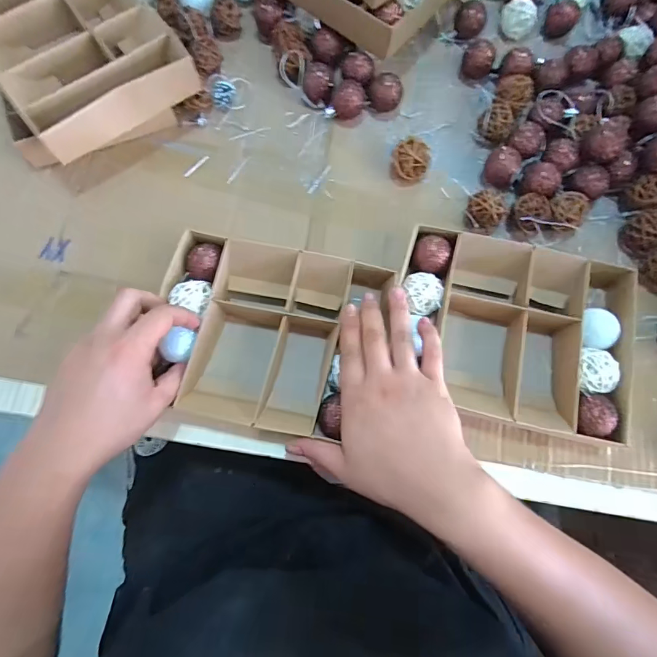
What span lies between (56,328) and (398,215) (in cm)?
36.6

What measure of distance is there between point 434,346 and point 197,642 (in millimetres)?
268

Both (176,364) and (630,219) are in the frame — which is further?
(630,219)

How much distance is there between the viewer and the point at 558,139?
43.9cm

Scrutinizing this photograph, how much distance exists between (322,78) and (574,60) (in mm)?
279

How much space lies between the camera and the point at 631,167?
427 mm

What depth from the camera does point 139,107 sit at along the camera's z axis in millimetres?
414

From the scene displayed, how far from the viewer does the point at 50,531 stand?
0.287 meters

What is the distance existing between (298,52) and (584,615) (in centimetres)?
55.4

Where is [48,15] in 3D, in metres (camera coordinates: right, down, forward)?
(-0.295, -0.330, 0.438)

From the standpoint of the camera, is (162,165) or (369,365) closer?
(369,365)

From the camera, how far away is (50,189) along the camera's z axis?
17.73 inches

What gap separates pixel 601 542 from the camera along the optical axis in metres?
0.643

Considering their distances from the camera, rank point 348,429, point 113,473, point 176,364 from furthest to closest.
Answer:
point 113,473
point 176,364
point 348,429

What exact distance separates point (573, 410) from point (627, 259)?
18.0 cm

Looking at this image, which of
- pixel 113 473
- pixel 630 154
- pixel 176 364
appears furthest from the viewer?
pixel 113 473

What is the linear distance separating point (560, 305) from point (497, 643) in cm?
28.9

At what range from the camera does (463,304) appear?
0.415 m

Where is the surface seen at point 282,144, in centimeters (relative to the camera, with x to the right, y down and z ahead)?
(-5.2, -20.6, 46.7)

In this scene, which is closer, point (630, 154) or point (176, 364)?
point (176, 364)

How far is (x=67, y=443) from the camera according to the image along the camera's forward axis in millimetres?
281

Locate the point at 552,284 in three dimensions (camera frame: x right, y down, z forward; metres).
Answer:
(0.218, -0.043, 0.405)

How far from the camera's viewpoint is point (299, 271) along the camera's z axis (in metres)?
0.389
